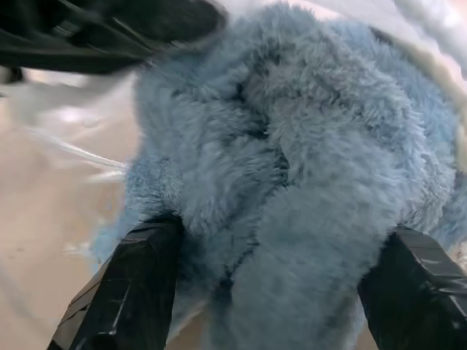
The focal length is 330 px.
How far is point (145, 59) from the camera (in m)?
0.08
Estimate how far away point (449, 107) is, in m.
0.09
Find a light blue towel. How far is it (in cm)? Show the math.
Position in the image: (296, 140)
Edge pixels: (139, 80), (368, 270)
Size in pixels = sqrt((368 - 139)^2 + (270 - 80)^2) = 298 px
Real size ≈ 7.4 cm
Depth = focal length * real size / size in pixels = 330 * 7.4 / 298 = 8.2 cm
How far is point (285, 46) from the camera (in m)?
0.08
